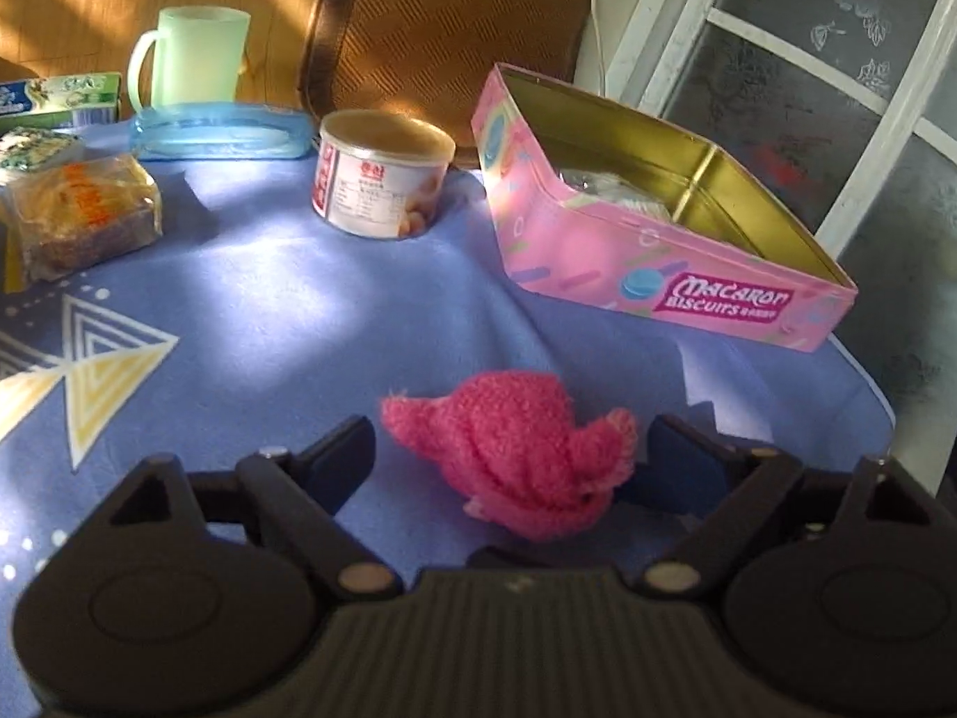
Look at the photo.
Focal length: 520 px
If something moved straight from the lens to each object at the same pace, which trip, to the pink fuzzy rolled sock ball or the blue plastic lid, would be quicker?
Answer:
the pink fuzzy rolled sock ball
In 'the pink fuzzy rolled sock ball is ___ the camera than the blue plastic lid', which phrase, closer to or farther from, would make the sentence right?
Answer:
closer to
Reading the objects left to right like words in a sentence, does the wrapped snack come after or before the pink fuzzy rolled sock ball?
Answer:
before
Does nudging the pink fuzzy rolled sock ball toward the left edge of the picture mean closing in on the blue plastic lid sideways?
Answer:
yes
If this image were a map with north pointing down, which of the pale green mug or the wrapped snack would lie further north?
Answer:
the wrapped snack
